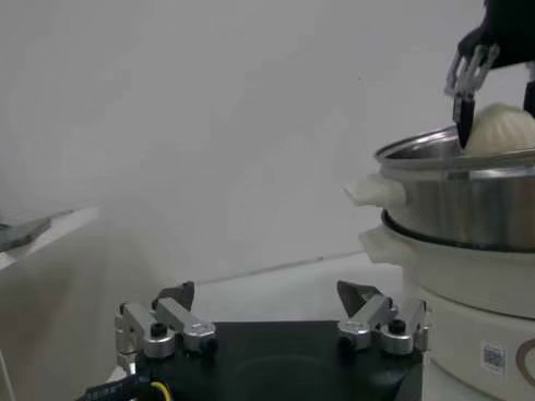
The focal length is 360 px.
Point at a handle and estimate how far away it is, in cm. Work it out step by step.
Pixel: (377, 191)
Opposite edges: (345, 191), (404, 191)
Apparent size = 404 − 345 = 59 px
Actual size ≈ 5.7 cm
Distance = focal length × actual size ÷ apparent size = 360 × 5.7 ÷ 59 = 34.8 cm
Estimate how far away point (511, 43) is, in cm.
35.5
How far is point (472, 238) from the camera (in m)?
0.279
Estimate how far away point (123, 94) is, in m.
0.685
